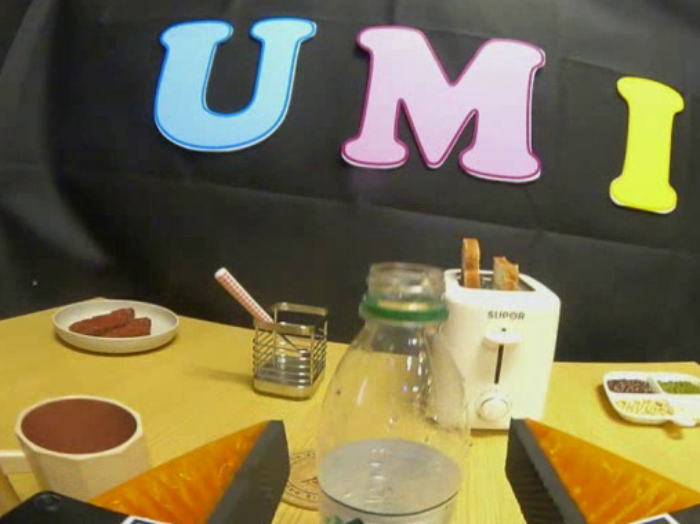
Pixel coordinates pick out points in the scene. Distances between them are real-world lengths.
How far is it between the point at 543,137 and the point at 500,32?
0.242 metres

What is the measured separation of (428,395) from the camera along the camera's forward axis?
0.513ft

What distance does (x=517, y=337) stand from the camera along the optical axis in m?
0.376

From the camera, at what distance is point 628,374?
51.3 centimetres

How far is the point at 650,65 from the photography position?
647 millimetres

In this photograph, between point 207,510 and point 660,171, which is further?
point 660,171

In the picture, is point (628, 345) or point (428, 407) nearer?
point (428, 407)

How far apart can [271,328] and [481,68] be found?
0.602 m

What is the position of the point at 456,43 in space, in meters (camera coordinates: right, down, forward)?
(0.179, -0.445, 0.698)

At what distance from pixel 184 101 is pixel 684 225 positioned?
3.220 ft

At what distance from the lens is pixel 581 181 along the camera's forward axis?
0.690 m

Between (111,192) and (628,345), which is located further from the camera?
(111,192)

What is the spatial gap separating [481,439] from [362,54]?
2.324 feet

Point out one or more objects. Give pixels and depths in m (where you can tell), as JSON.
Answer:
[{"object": "clear plastic bottle", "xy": [388, 447]}, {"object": "divided snack tray", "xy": [664, 399], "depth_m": 0.421}, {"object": "metal mesh holder", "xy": [290, 349]}, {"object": "cream cup", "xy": [79, 444], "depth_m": 0.225}, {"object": "white toaster", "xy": [507, 349], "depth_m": 0.383}, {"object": "round coaster", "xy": [303, 480], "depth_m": 0.288}]

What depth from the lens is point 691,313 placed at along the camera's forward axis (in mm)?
681

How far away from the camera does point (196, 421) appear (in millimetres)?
394

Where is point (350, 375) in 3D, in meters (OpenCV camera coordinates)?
(-0.001, 0.049, 0.165)

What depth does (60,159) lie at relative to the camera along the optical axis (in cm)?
83.3
